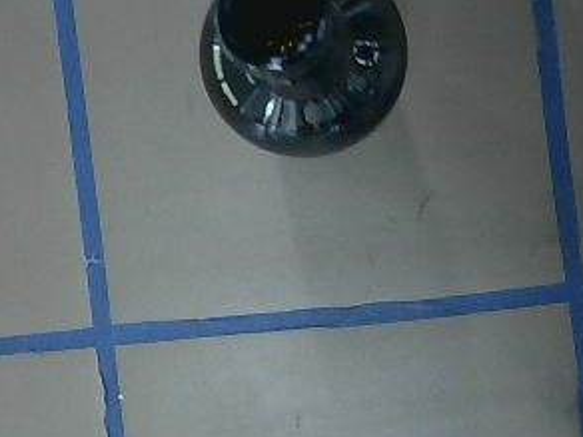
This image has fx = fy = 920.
Point 476,408: less than 9 inches from camera? True or false? -> false
Compute the depth of point 244,182 in camera coordinates. I need it in inches. Reply in plain English. -> 18.6 inches.
How far are point 244,182 and point 544,270 from each other, in inches? Reply in plain English. -> The distance is about 6.2 inches.
